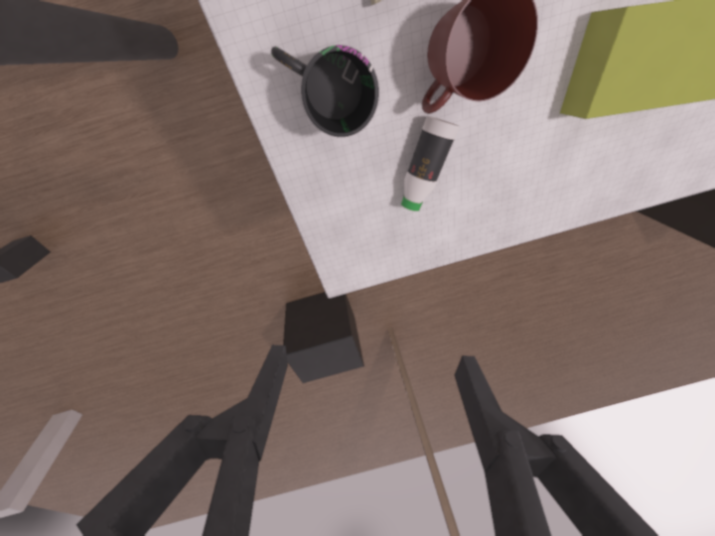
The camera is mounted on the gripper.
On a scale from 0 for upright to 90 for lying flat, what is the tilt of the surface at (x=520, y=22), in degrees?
5
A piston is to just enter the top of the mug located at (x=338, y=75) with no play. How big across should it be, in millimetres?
69
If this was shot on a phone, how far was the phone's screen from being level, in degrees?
39
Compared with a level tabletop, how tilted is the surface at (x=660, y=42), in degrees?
0
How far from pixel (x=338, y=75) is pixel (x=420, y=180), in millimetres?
157
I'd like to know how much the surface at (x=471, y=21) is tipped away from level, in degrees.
0
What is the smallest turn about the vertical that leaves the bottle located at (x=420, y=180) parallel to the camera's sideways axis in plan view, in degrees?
76
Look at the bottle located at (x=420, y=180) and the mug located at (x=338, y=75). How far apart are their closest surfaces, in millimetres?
79
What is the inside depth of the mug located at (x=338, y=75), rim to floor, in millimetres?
69
